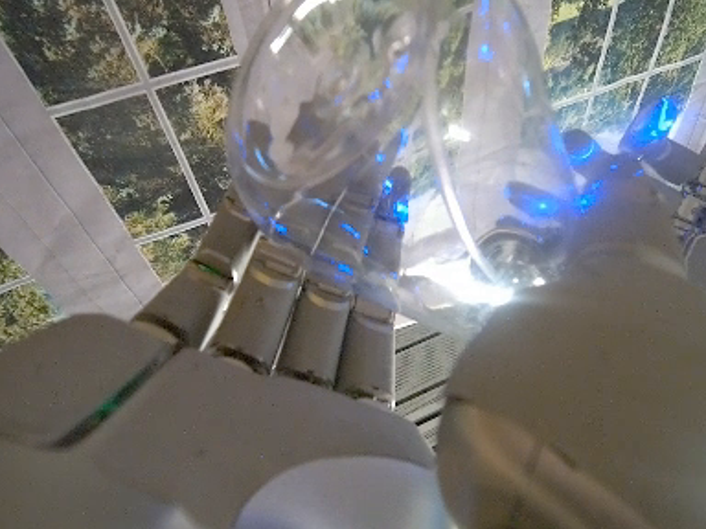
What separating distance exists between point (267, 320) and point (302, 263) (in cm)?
2.0

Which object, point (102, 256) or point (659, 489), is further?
point (102, 256)

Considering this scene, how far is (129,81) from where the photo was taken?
51.2 centimetres

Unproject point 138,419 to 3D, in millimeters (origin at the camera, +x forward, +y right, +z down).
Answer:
(61, -32, 21)

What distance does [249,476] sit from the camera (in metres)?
0.059

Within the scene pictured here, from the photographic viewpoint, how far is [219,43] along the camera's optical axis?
52.2 centimetres

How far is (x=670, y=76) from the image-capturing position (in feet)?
2.674

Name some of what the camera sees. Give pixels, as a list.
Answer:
- clear spray bottle [372, 101]

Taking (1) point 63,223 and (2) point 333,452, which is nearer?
(2) point 333,452

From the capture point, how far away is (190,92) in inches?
21.38

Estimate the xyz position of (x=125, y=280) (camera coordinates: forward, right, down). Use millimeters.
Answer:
(677, -369, 24)

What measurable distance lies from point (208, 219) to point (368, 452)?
2.119ft

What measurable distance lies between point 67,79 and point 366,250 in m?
0.534

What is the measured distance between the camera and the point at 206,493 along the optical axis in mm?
56

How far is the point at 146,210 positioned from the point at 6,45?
22.7 centimetres

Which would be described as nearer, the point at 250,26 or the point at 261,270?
the point at 261,270

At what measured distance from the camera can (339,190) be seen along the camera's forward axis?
0.388ft

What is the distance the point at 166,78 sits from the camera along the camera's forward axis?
52.4 cm
